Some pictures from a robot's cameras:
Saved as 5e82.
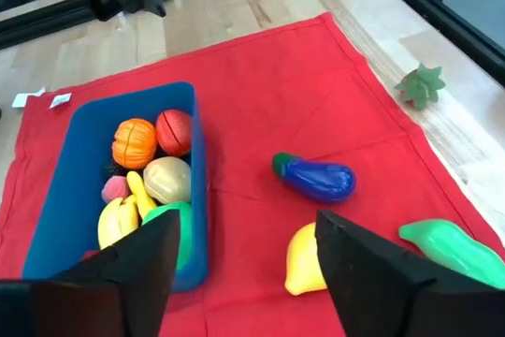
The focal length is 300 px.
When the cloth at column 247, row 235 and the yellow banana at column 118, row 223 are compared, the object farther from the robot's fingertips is the yellow banana.
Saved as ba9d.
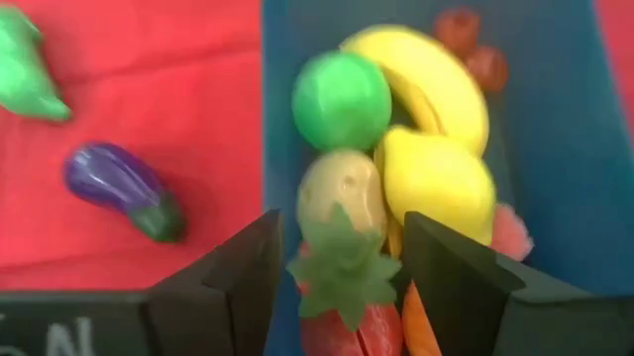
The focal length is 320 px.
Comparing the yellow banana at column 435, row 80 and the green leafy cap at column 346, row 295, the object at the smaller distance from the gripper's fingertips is the green leafy cap.
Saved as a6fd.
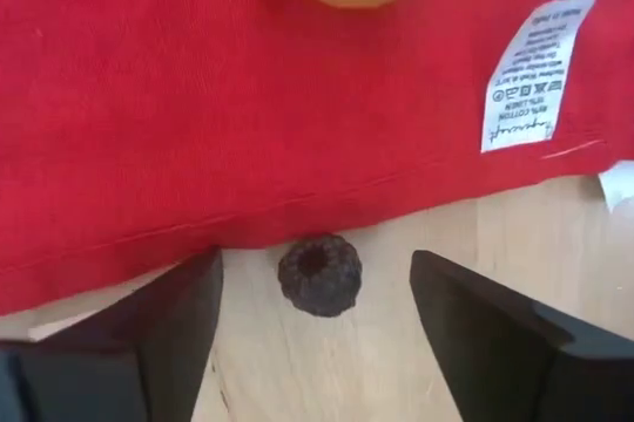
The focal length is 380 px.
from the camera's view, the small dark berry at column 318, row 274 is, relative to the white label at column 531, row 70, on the left.
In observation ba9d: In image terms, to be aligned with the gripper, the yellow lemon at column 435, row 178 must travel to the left.
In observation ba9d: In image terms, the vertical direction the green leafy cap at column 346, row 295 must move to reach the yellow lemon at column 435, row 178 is up.
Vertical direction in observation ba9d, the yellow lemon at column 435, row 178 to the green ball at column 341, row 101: up.
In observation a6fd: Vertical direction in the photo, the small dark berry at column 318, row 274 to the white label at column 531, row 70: up.
